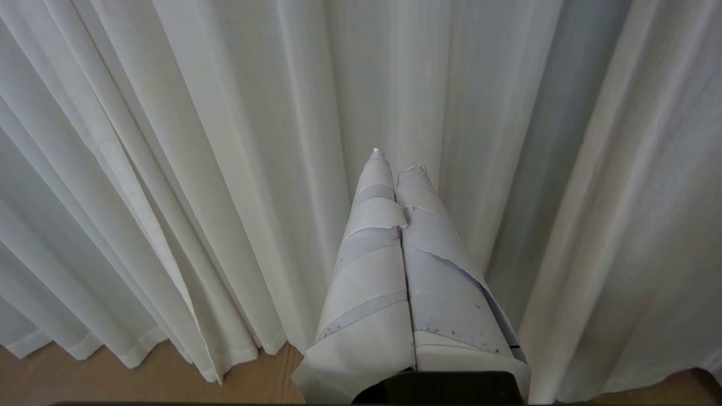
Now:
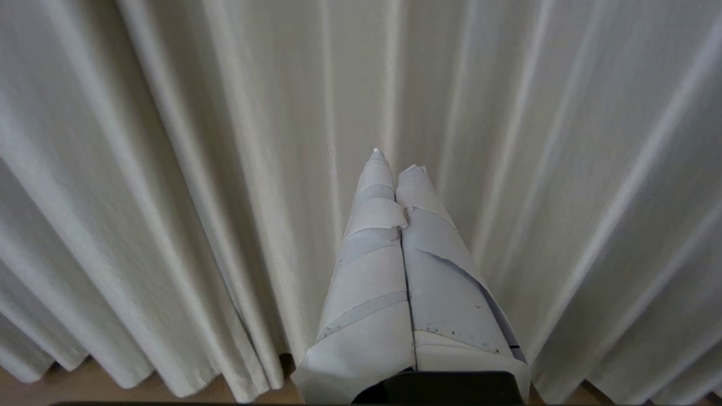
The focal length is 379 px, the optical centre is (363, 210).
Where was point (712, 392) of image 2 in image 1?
out of view
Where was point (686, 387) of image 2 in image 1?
out of view
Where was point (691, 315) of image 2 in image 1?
out of view
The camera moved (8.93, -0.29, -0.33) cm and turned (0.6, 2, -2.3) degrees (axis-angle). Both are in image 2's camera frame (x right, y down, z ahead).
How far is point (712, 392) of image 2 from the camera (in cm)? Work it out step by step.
Same point in image 1: out of view, so can't triangulate
Depth ≈ 97.9 cm
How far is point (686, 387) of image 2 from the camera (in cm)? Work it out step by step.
Same point in image 1: out of view, so can't triangulate
Depth ≈ 101.9 cm
